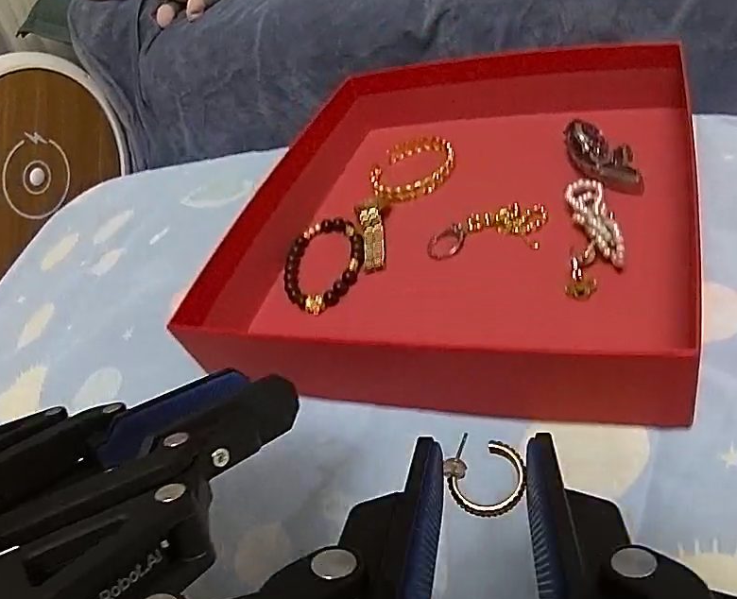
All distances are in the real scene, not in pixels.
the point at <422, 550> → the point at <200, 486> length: 6cm
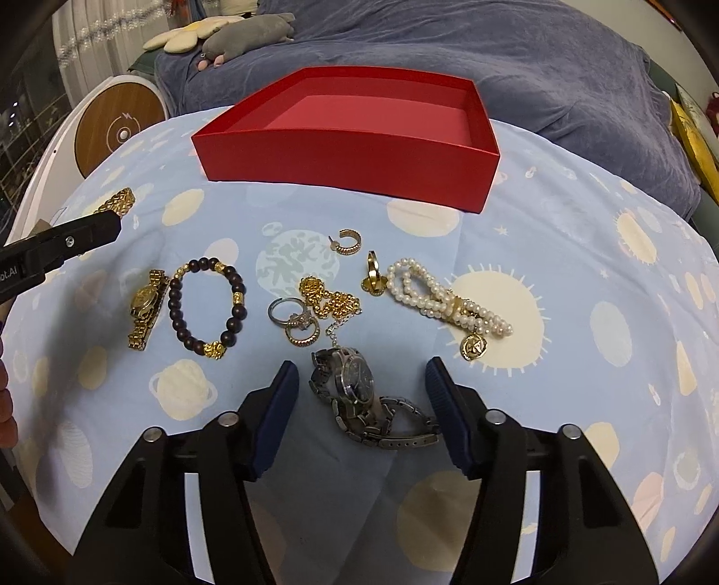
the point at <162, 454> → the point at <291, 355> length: 8cm
